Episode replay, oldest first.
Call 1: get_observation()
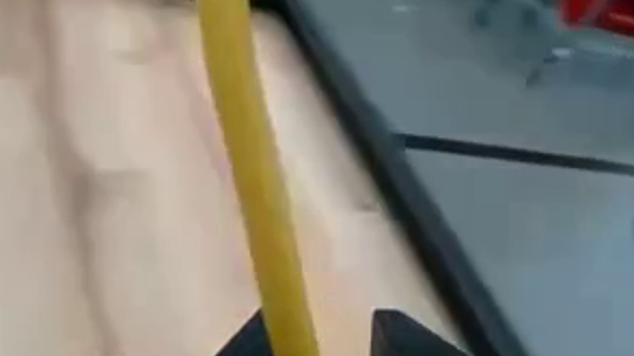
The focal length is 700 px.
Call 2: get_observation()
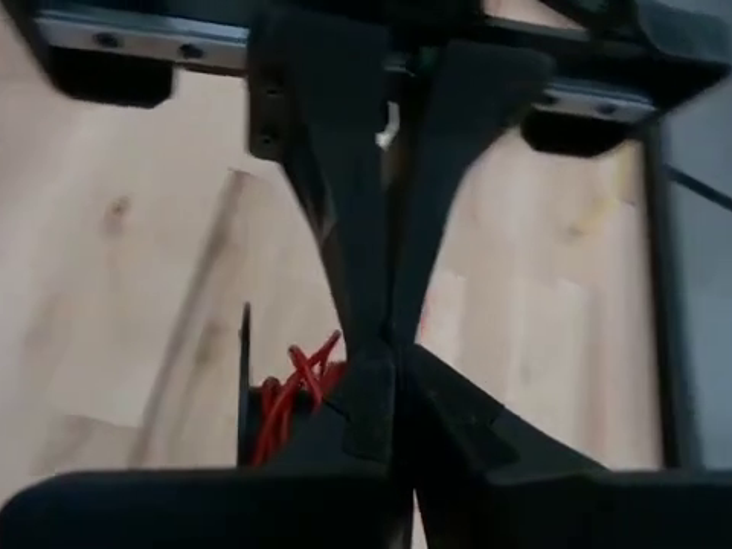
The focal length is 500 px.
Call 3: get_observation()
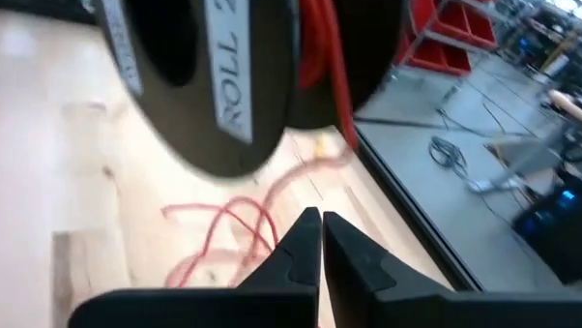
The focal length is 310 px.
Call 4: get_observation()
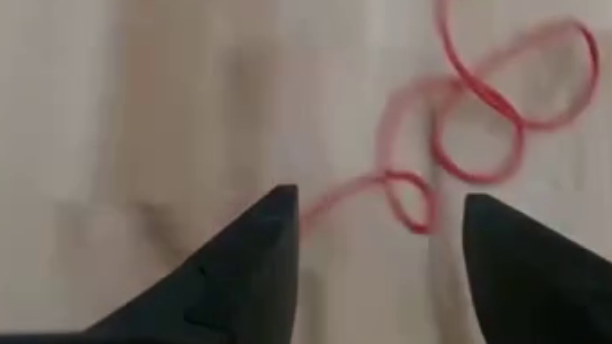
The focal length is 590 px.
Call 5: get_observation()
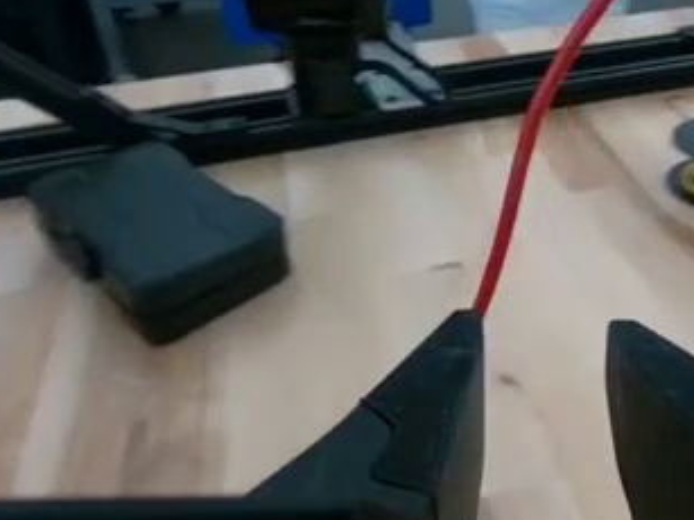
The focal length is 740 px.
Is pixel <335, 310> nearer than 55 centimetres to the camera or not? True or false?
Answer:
true
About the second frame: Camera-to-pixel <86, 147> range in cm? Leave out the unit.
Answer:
28
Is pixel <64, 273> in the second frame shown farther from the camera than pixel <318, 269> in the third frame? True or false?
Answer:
true
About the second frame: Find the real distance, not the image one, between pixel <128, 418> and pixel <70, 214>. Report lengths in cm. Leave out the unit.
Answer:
12
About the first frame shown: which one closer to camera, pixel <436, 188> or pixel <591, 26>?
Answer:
pixel <436, 188>
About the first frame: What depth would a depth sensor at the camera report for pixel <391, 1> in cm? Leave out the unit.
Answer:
286
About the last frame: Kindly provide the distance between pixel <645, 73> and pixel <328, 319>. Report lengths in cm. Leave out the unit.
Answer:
35
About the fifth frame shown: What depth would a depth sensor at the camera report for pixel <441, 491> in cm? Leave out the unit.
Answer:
6
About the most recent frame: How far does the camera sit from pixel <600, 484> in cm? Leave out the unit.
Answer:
29
